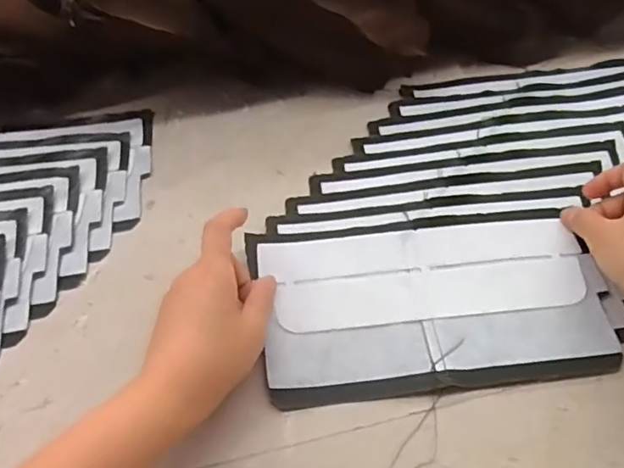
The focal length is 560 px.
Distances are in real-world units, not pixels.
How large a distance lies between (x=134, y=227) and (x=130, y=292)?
0.179 ft

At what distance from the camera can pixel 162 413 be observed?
0.912 feet

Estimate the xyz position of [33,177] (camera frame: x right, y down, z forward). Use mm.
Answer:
(-219, -44, 433)

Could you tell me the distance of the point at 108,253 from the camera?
411mm

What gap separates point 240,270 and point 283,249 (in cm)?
3.9

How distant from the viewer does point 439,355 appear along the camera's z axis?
0.360 metres

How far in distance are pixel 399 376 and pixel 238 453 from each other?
109mm

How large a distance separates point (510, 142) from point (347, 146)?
0.133 meters

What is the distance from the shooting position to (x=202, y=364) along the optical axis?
298mm

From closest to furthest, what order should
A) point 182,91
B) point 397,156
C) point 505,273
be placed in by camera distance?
point 505,273 < point 397,156 < point 182,91

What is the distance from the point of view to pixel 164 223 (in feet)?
1.402

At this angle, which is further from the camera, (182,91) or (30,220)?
(182,91)

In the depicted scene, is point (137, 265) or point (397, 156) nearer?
point (137, 265)

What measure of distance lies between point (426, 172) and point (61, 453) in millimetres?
316

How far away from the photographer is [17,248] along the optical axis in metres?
0.402

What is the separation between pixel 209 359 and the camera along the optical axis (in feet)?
0.991

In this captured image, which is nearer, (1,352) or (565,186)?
(1,352)

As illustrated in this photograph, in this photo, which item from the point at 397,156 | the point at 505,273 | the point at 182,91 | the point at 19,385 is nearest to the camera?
the point at 19,385

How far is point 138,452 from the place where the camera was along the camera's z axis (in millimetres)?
268

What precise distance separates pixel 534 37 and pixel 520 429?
1.163 feet

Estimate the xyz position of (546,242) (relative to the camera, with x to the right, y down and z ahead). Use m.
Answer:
(0.171, 0.007, 0.412)

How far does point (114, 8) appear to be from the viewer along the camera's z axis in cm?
41.4

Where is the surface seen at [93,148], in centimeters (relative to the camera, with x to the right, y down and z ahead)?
(-18.0, -7.0, 45.7)
